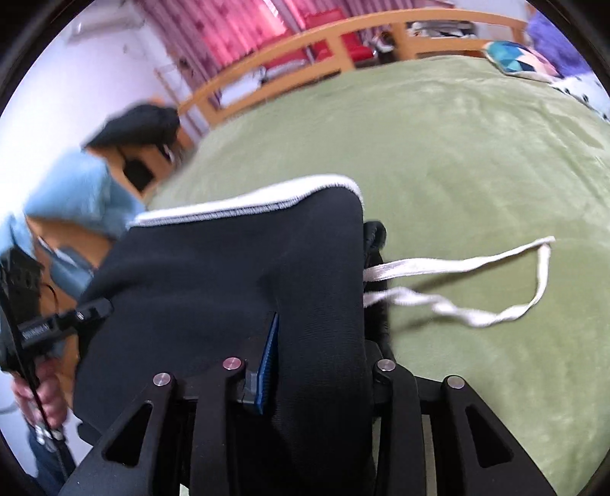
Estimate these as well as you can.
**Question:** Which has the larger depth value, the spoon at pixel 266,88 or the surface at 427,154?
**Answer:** Not in the image

